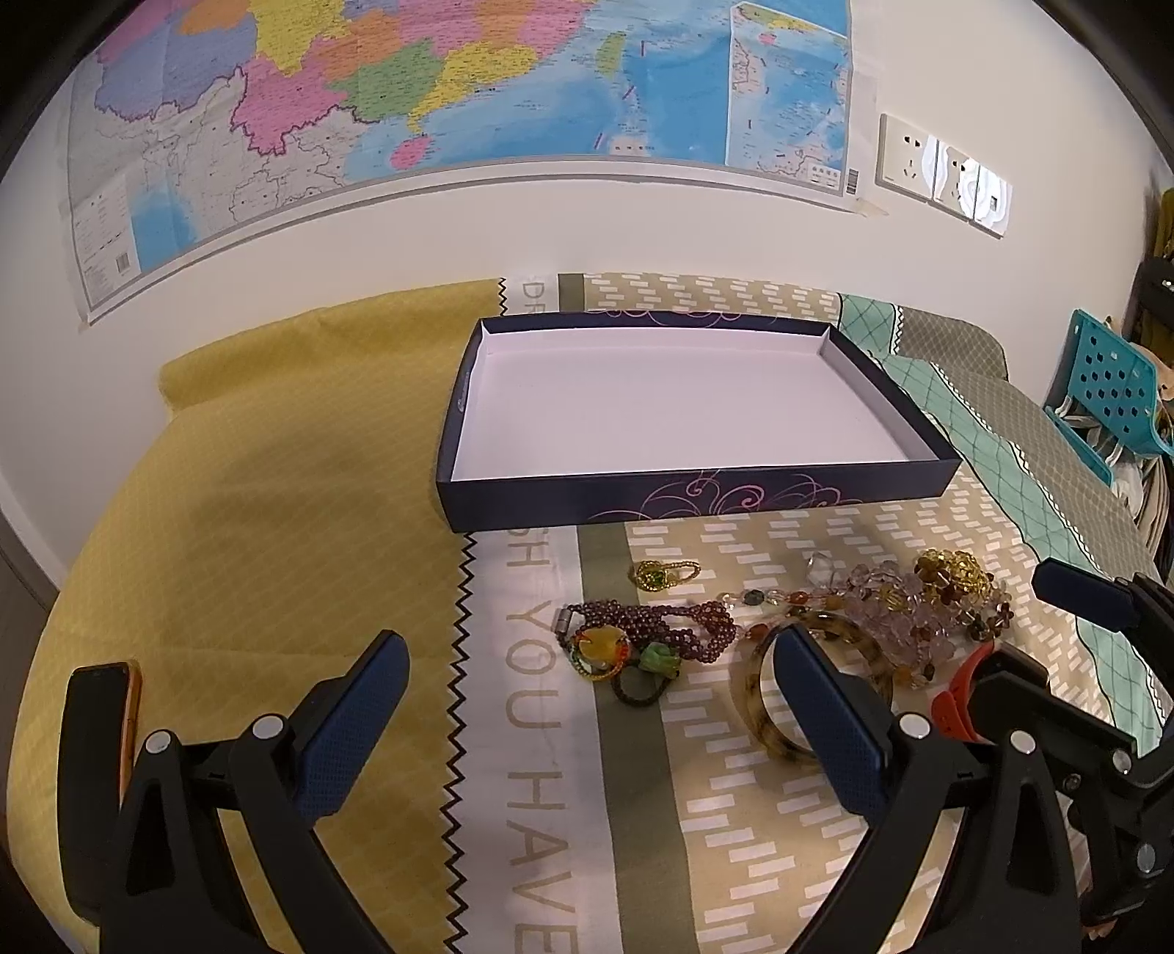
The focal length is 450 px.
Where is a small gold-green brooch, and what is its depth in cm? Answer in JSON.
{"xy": [661, 574], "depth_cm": 18.9}
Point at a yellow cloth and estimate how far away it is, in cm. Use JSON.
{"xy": [257, 551], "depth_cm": 19.3}
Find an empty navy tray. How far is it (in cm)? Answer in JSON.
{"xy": [698, 503], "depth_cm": 20.6}
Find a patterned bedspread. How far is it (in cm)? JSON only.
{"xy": [646, 845], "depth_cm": 11.1}
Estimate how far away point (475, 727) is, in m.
0.140
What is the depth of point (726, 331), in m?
0.330
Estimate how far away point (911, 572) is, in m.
0.185
